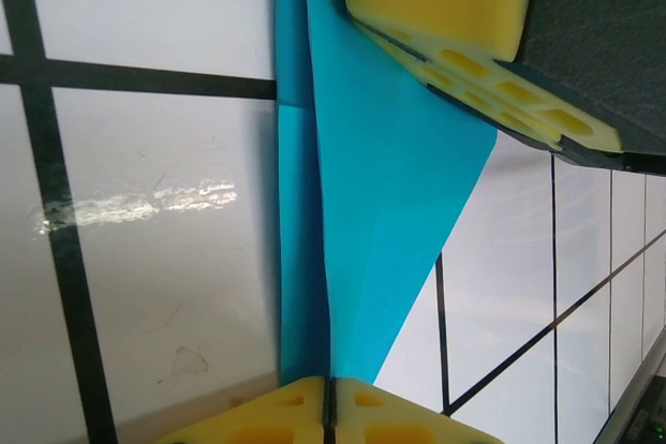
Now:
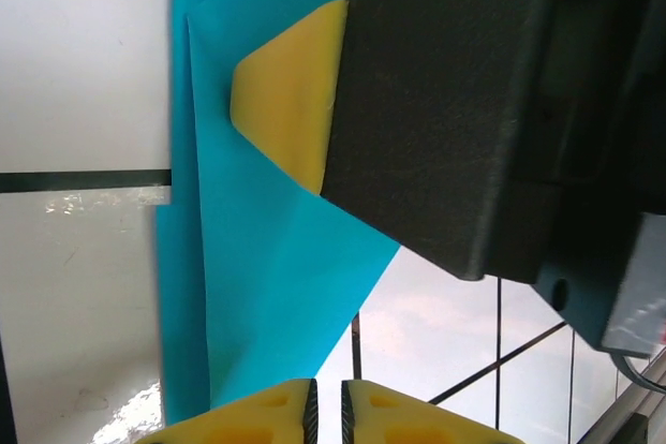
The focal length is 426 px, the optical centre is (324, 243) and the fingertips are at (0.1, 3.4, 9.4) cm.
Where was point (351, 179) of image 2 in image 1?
[557, 34]
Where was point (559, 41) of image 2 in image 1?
out of view
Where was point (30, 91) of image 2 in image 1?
out of view
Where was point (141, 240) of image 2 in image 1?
[243, 164]
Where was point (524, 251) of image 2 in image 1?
out of view
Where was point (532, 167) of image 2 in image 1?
out of view
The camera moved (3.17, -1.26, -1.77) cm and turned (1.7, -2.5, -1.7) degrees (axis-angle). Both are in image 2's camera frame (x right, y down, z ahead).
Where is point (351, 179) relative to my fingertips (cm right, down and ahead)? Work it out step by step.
Same point in image 1: (557, 34)
Lens distortion: small
Without the rotation = (557, 34) rotated by (-1.7, 2.5, 1.7) degrees = (584, 52)
Parallax in x = 584 - 351 = 233 px
Pixels from centre = 584 - 324 = 260 px
Depth = (focal length · move right - pixels from centre · move ahead) / parallax = (426 · 3.17 - 260 · (-1.77)) / 233 = (1350.42 - (-460.2)) / 233 = 1810.62 / 233 = 7.8 cm
Right of the camera = (x - centre x) · depth / focal length = (351 - 324) · 7.8 / 426 = 0.5 cm
Down from the camera = (y - centre y) · depth / focal length = (179 - 243) · 7.8 / 426 = -1.2 cm
From the fingertips = (right, down, depth) - fingertips = (0.5, -1.2, 7.8) - (0.1, 3.4, 9.4) = (0.4, -4.6, -1.6) cm
Between the fingers? no
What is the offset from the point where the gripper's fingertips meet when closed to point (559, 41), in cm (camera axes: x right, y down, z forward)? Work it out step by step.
Same point in image 1: out of view, so can't triangulate
Depth ≈ 7.5 cm
Right of the camera = (x - centre x) · depth / focal length = (559 - 324) · 7.5 / 426 = 4.1 cm
Down from the camera = (y - centre y) · depth / focal length = (41 - 243) · 7.5 / 426 = -3.6 cm
From the fingertips = (right, down, depth) - fingertips = (4.1, -3.6, 7.5) - (0.1, 3.4, 9.4) = (4.0, -7.0, -1.9) cm
Between the fingers? no
